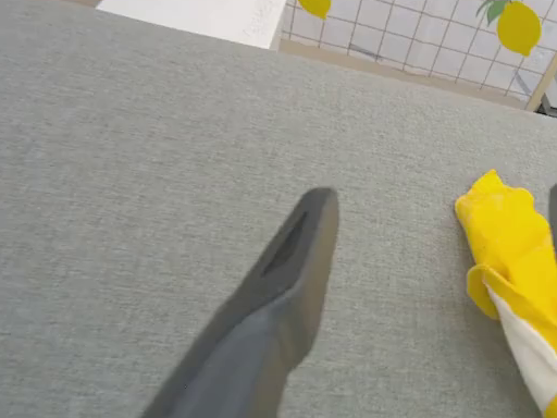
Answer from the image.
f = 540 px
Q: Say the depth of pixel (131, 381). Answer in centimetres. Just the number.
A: 20.6
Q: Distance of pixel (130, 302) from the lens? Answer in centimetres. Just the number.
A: 22.5
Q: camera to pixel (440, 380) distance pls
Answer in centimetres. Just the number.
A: 21.2
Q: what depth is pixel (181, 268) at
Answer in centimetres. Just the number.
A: 23.7
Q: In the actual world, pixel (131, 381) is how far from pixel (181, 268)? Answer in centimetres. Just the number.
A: 4.8
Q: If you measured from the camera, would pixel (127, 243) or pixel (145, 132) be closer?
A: pixel (127, 243)
